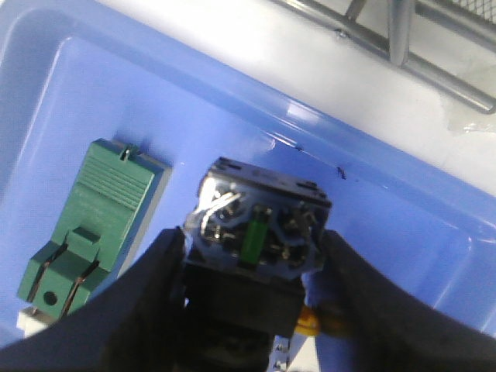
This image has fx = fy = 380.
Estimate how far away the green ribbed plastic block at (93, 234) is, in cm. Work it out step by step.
Actual span: about 11.1 cm
Opposite edges: (50, 316), (138, 150)
Apparent span = sqrt((138 - 50)^2 + (316 - 150)^2) = 188 px
Depth = focal length * actual span / apparent span = 380 * 11.1 / 188 = 22.4 cm
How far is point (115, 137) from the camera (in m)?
0.255
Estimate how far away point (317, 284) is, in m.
0.113
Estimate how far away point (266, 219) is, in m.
0.103
